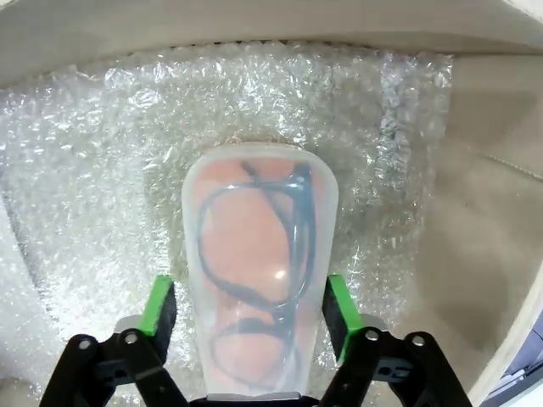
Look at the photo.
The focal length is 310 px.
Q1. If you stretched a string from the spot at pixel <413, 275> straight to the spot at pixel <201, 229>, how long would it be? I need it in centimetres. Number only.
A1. 10.3

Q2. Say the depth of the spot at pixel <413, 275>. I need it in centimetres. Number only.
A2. 13.8

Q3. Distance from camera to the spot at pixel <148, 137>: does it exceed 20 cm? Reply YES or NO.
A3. NO.

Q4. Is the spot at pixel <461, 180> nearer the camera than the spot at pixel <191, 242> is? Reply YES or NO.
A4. YES.

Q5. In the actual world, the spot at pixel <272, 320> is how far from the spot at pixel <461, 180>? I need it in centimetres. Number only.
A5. 10.4

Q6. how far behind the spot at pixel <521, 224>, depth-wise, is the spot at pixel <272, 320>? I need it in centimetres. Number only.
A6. 6.3

